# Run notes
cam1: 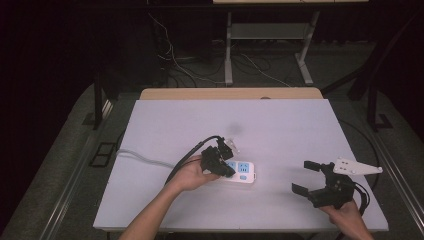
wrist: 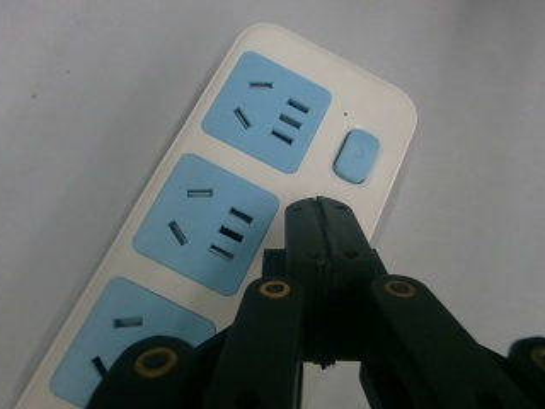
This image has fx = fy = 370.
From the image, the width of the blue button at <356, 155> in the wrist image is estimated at 12 mm.
